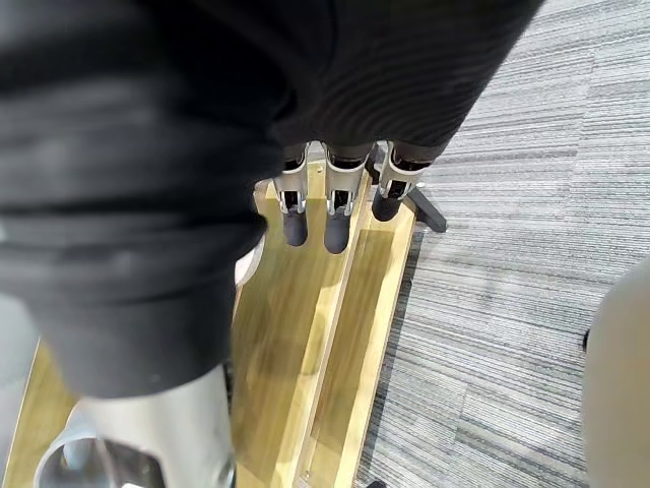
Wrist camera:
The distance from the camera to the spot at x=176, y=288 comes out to 49 mm.
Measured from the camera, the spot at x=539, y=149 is 521 mm away.
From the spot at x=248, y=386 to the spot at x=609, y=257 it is 554 mm.
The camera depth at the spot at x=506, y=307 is 510 mm.
